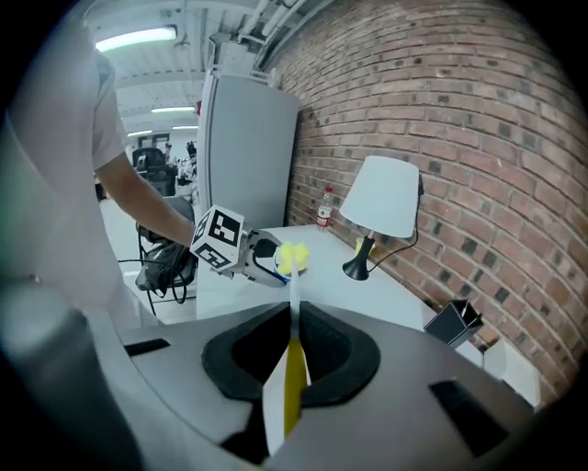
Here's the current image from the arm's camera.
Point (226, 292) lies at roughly 31.9 centimetres from the camera.
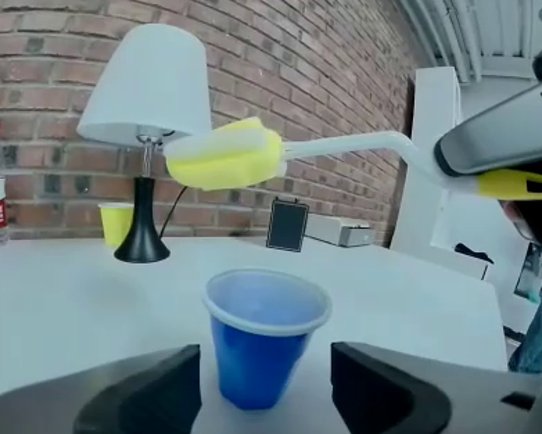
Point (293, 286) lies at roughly 13.2 centimetres from the camera.
